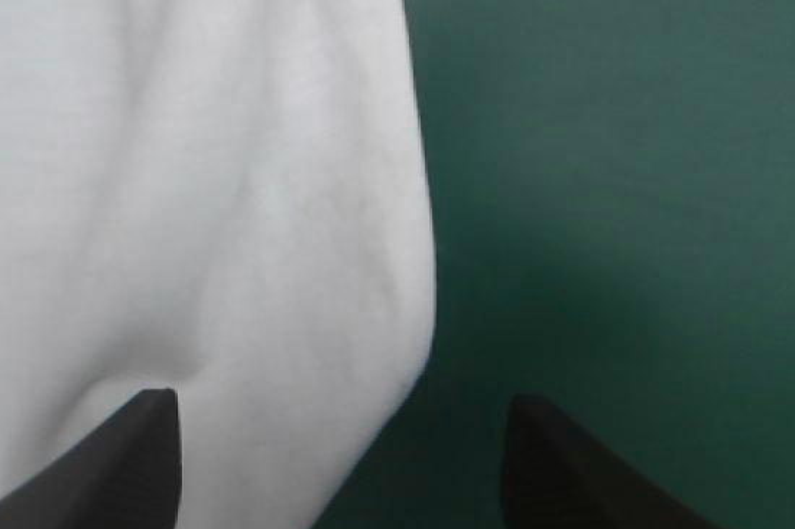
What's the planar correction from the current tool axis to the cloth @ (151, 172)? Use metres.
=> left 0.036 metres, up 0.041 metres
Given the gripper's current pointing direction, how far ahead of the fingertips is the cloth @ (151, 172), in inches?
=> 1.1 inches
